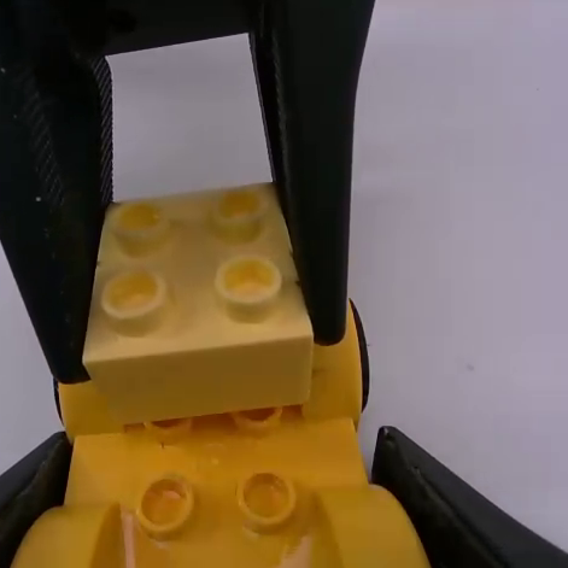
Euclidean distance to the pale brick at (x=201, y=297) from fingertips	3.9 cm
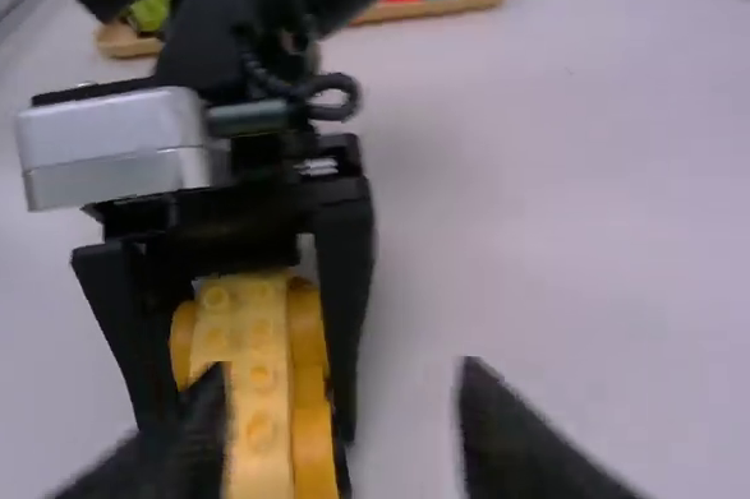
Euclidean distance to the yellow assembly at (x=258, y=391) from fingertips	6.7 cm
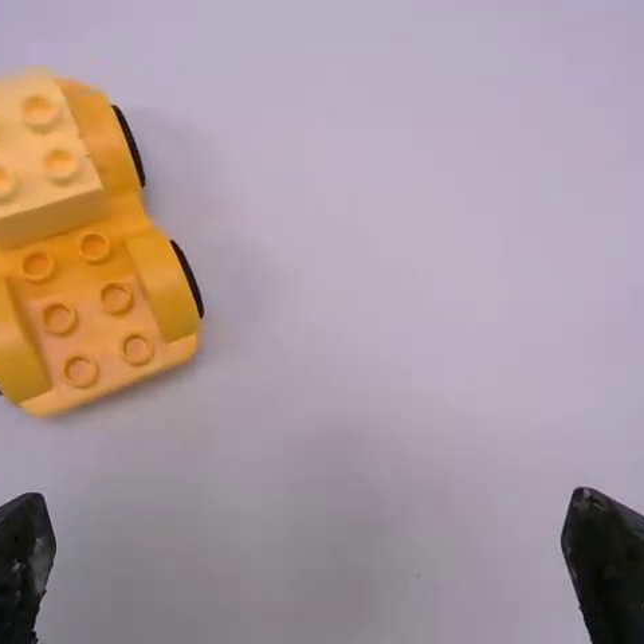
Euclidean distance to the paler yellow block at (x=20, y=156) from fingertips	11.6 cm
